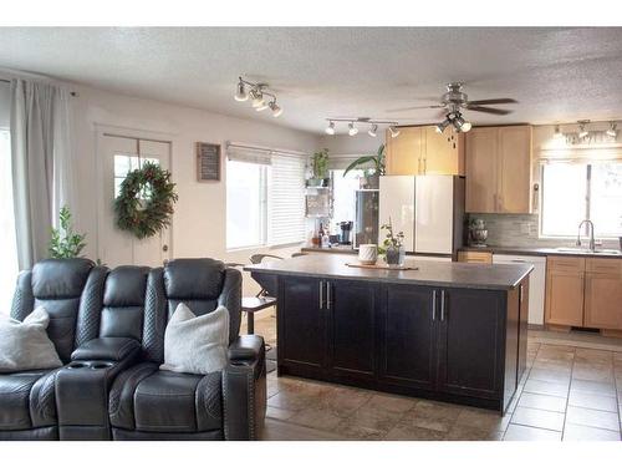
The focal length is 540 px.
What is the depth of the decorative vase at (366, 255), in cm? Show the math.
Opposite edges: (368, 243), (368, 264)
True size ≈ 17.1 cm
Apparent size = 264 - 243 = 21 px
Distance from the camera = focal length × true size / apparent size = 540 × 17.1 / 21 = 439.7 cm
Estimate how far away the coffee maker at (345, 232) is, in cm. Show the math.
Opposite edges: (346, 221), (346, 244)
True size ≈ 32.3 cm
Apparent size = 244 - 221 = 23 px
Distance from the camera = focal length × true size / apparent size = 540 × 32.3 / 23 = 758.3 cm
